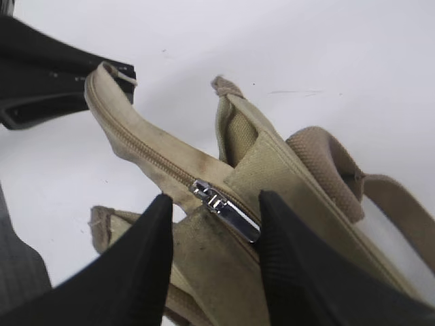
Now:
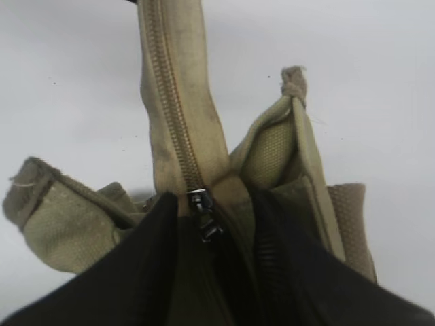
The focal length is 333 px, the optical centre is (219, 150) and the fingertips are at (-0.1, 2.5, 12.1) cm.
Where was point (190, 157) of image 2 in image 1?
[177, 170]
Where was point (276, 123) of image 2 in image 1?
[231, 117]
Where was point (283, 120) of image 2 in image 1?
[233, 112]
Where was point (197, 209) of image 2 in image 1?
[200, 195]
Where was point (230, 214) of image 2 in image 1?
[225, 189]
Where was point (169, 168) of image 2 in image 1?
[169, 183]
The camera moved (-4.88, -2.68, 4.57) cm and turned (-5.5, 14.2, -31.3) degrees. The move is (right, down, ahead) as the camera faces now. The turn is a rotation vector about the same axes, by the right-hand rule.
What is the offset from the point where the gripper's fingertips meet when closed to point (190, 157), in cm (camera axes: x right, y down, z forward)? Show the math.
Match in image 1: (177, 170)
Lens distortion: small
With the camera's turn undone = (177, 170) rotated by (5.5, -14.2, 31.3) degrees = (97, 90)
Parallax in x = 97 - 190 = -93 px
Pixels from centre = 97 - 219 = -122 px
Depth = (focal length * move right - pixels from centre * move ahead) / parallax = (333 * (-4.88) - (-122) * 4.57) / (-93) = (-1625.04 - (-557.54)) / (-93) = -1067.5 / (-93) = 11.5 cm
Right of the camera = (x - centre x) * depth / focal length = (190 - 219) * 11.5 / 333 = -1.0 cm
Down from the camera = (y - centre y) * depth / focal length = (157 - 150) * 11.5 / 333 = 0.2 cm
Offset = (right, down, depth) - fingertips = (-1.0, 0.2, 11.5) - (-0.1, 2.5, 12.1) = (-0.9, -2.3, -0.6) cm
If I closed now, would that point be between the fingertips? no
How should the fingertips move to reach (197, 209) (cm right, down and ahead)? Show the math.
Match in image 1: (200, 195)
Lens distortion: small
With the camera's turn undone = (200, 195) rotated by (5.5, -14.2, 31.3) degrees = (105, 126)
Parallax in x = 105 - 197 = -92 px
Pixels from centre = 105 - 219 = -114 px
Depth = (focal length * move right - pixels from centre * move ahead) / parallax = (333 * (-4.88) - (-114) * 4.57) / (-92) = (-1625.04 - (-520.98)) / (-92) = -1104.06 / (-92) = 12.0 cm
Right of the camera = (x - centre x) * depth / focal length = (197 - 219) * 12.0 / 333 = -0.8 cm
Down from the camera = (y - centre y) * depth / focal length = (209 - 150) * 12.0 / 333 = 2.1 cm
Offset = (right, down, depth) - fingertips = (-0.8, 2.1, 12.0) - (-0.1, 2.5, 12.1) = (-0.7, -0.4, -0.1) cm
If I closed now, would that point be between the fingertips? yes
